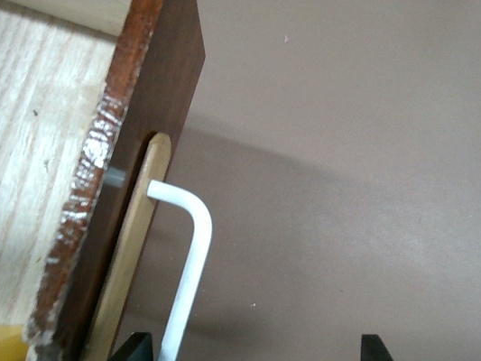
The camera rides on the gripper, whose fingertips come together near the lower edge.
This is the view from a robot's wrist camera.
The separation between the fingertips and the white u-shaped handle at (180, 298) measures 47 mm.
